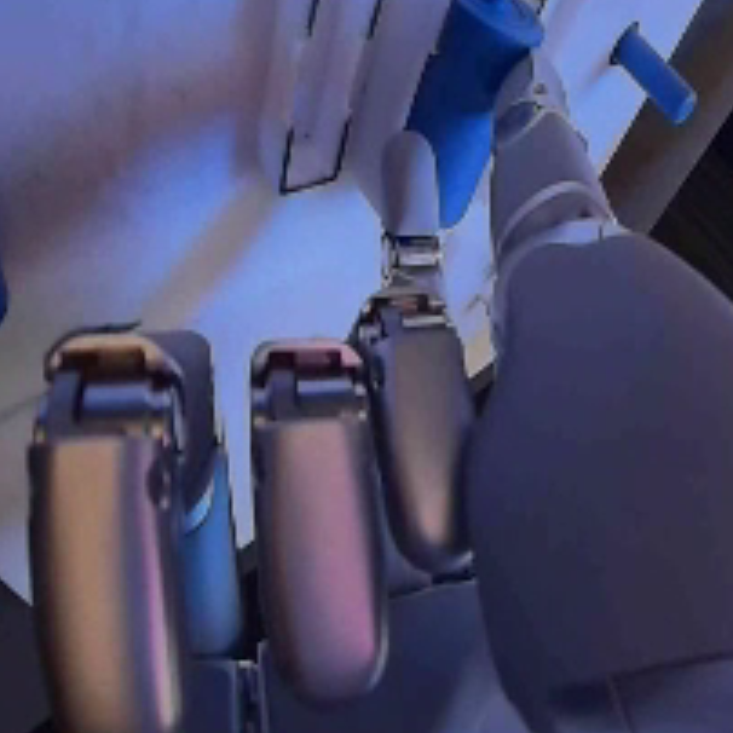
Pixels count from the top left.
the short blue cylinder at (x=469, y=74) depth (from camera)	11.0 cm.
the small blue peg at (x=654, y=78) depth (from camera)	17.2 cm.
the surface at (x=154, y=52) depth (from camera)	9.1 cm.
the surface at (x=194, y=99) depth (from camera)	10.5 cm.
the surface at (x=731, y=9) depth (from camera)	25.6 cm.
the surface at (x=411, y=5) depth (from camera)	10.2 cm.
